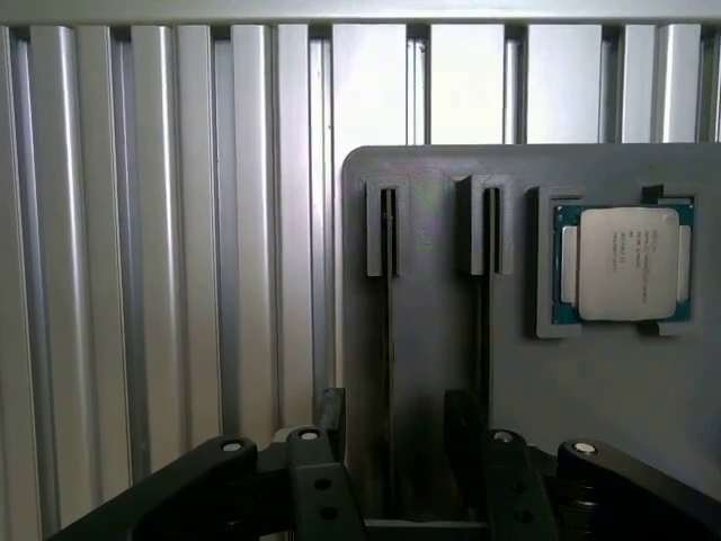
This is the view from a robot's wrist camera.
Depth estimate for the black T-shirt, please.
I can't see the black T-shirt here.
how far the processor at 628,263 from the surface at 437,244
0.070 metres
